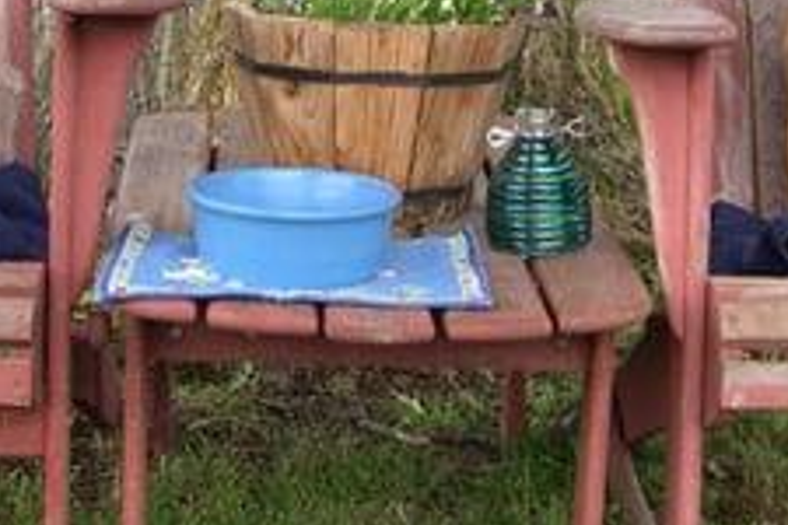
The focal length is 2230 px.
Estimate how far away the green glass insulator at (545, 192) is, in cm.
288.5
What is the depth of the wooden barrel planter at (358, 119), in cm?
283.0
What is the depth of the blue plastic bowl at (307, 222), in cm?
261.9
